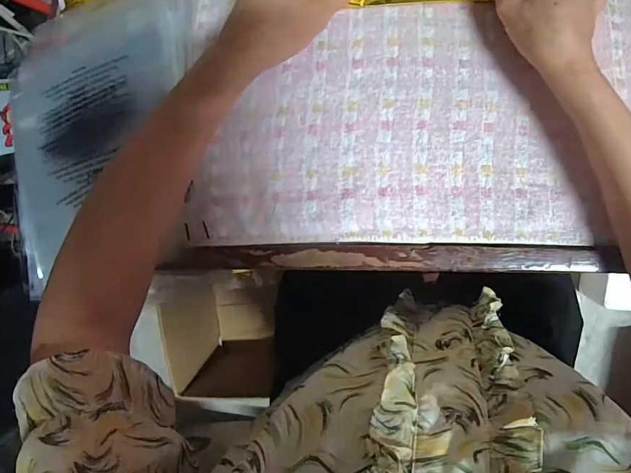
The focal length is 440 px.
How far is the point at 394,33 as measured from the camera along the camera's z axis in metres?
0.343

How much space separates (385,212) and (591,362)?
1004 millimetres

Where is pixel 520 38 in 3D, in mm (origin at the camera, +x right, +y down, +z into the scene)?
(140, -151, 276)

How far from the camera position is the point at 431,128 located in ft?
1.128

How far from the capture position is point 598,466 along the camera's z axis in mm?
175

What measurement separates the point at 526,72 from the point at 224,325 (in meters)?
0.970

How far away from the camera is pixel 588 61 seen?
0.249m

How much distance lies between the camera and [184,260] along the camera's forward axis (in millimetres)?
367

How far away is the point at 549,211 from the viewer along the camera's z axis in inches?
12.79

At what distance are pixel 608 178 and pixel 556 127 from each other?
77mm

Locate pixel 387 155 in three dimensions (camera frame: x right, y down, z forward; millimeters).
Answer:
(56, -66, 351)

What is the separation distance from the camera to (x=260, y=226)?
37.3 centimetres

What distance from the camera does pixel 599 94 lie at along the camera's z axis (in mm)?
247

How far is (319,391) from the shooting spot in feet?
0.847

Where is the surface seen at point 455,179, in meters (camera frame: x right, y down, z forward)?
(0.111, -0.047, 0.342)
